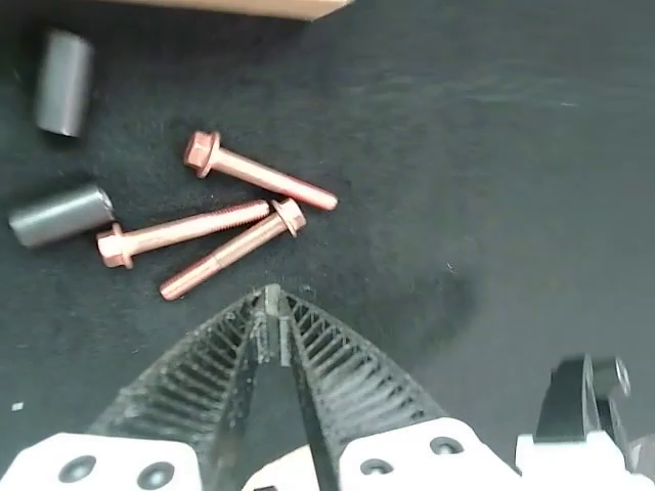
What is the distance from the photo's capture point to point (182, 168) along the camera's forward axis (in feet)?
0.65

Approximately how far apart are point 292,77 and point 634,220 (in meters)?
0.22

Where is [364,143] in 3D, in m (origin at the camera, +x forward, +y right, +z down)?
(0.218, 0.021, -0.044)

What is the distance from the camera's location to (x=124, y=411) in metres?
0.09

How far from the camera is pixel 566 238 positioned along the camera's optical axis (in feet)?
0.87

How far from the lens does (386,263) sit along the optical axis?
235 millimetres

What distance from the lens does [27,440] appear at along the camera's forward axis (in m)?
0.20

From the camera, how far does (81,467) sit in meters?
0.08

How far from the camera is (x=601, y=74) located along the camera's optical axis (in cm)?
25.0

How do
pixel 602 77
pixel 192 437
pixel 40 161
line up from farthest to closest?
pixel 602 77 > pixel 40 161 > pixel 192 437

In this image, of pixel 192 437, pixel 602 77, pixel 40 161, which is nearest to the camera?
pixel 192 437

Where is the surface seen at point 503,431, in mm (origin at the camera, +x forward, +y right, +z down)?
(285, 112, 119)

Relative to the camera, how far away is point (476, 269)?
251 millimetres

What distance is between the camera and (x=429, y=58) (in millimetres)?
219

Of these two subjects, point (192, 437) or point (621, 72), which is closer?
point (192, 437)

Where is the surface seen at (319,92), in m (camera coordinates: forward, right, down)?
(0.207, 0.000, -0.064)

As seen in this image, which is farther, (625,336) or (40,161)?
(625,336)

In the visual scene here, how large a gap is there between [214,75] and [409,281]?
0.14 meters

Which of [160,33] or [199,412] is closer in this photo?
[199,412]

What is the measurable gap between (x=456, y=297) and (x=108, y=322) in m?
0.17

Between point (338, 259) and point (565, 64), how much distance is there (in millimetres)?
156

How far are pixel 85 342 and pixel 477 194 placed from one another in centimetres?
19.9

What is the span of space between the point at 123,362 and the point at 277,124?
12.6cm
